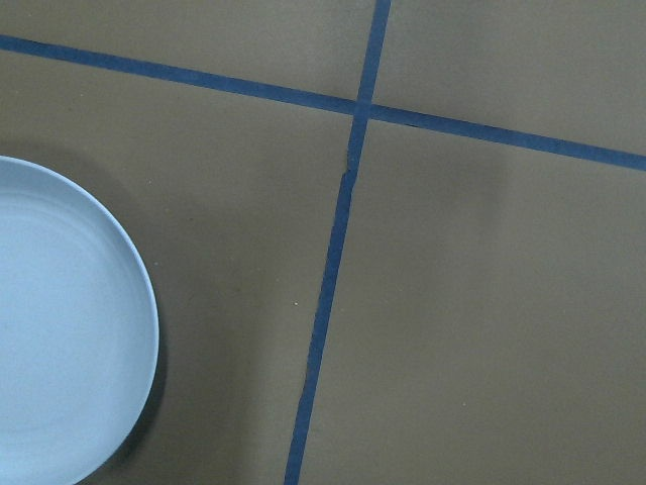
Distance of the spot at 291,368 from the lens? Use a full sentence. -> From where the picture was taken, the spot at 291,368 is about 32.6 cm away.
How long would a straight line from the spot at 41,441 to the spot at 409,300 be? Use a full sentence. -> distance from the spot at 41,441 to the spot at 409,300 is roughly 27.1 cm
Measure the spot at 300,91 to the spot at 622,371, straight line. Use a full sentence. -> Between the spot at 300,91 and the spot at 622,371, the distance is 29.9 cm.
I need to know if the spot at 300,91 is closer than 50 cm to the camera. -> yes
What's the distance to the spot at 622,371 from the camera position? Use a full sentence. -> The distance between the camera and the spot at 622,371 comes out to 32.8 cm.
